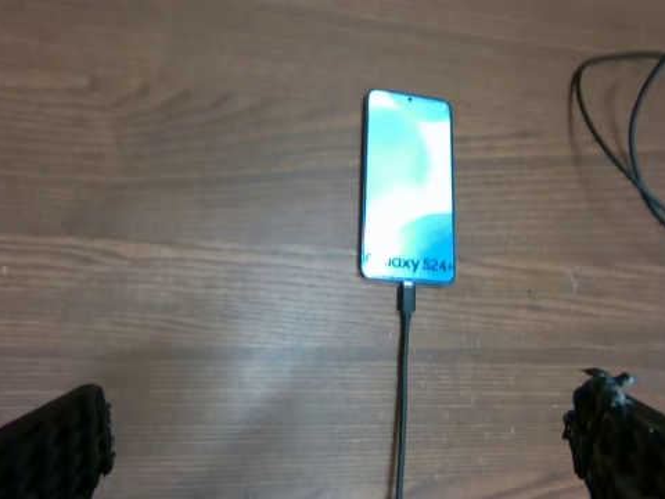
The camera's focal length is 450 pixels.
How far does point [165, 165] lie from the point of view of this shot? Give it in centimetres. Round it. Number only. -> 32
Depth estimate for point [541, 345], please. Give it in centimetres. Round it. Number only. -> 36
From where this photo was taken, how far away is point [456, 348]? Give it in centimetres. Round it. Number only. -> 34
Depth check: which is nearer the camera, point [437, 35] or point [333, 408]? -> point [333, 408]
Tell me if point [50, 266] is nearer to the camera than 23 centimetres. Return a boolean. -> false
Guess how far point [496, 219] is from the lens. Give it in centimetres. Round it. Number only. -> 38
